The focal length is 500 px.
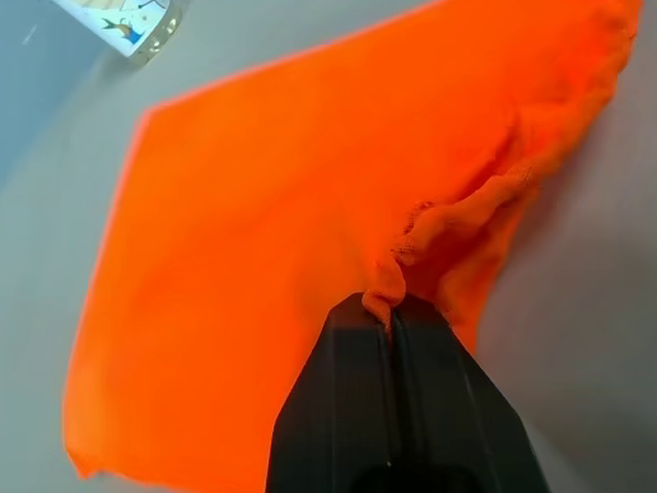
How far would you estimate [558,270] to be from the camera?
101 millimetres

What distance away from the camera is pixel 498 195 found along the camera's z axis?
0.10 m

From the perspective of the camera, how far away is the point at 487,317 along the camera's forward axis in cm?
10.2

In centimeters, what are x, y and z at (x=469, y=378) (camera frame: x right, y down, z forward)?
(1.9, 1.8, 6.7)

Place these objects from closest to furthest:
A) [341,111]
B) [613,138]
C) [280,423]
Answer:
[280,423] < [613,138] < [341,111]

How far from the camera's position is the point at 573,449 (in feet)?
0.29

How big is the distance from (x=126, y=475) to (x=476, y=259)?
12.9 cm

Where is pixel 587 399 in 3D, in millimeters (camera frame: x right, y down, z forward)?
(48, 28, 90)

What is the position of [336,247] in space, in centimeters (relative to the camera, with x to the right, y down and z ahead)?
(0.2, 0.0, 12.3)

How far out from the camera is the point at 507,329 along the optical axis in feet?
0.33

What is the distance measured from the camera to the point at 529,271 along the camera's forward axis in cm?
10.3

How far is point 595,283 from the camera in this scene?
98mm

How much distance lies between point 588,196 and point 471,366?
0.184 feet

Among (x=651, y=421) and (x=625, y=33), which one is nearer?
(x=651, y=421)

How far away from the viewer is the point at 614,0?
118 mm

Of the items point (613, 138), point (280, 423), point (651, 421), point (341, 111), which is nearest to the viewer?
point (280, 423)

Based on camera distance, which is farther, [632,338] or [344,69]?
[344,69]

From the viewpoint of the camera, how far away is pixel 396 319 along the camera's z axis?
0.08m

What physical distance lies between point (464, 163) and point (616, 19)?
0.160 ft

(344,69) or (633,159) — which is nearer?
(633,159)

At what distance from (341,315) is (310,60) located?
5.20 inches
